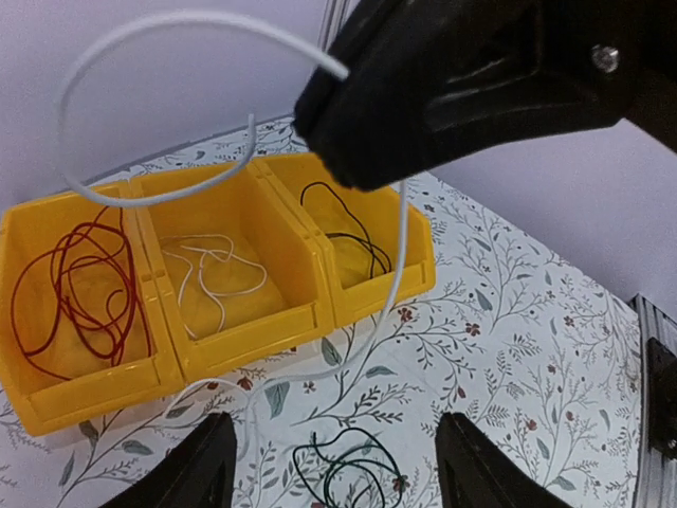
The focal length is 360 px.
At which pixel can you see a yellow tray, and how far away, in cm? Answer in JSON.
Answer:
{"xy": [243, 344], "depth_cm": 23.7}

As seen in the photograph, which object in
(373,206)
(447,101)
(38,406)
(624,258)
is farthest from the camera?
(624,258)

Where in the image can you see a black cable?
[367,236]

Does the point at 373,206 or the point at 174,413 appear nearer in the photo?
the point at 174,413

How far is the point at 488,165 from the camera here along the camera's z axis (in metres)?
0.569

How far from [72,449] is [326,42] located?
0.715 metres

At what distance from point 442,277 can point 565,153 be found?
0.317 m

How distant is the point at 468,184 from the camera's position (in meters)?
0.609

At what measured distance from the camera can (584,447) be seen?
0.257 m

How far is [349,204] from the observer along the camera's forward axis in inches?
15.73

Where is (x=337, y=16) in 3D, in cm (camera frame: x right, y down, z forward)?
(0.5, -43.9, 58.5)

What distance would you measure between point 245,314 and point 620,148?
0.566m

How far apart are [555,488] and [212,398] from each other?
0.298 metres

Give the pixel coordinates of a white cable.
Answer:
(402, 234)

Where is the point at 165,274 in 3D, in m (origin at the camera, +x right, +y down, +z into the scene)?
(-0.108, 0.016, 0.213)

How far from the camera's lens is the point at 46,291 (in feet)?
0.827

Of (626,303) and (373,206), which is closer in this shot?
(373,206)

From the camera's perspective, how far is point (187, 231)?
344mm

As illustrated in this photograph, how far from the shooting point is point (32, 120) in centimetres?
29.3

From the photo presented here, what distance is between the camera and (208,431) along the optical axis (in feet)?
0.266

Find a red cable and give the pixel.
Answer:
(63, 275)
